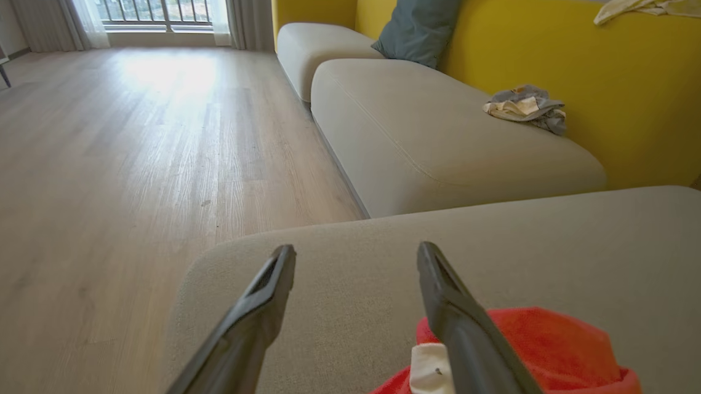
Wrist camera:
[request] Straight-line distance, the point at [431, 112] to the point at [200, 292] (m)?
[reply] A string stretched from the point at [431, 112] to the point at [200, 292] would measure 0.701 m.
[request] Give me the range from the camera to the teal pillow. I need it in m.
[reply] The z-distance from the camera to the teal pillow is 1.281 m.
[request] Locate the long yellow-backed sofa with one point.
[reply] [636, 74]
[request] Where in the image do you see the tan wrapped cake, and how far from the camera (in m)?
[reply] I'd need a view that shows the tan wrapped cake, and this one doesn't.
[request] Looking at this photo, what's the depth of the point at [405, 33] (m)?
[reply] The point at [405, 33] has a depth from the camera of 1.342 m.
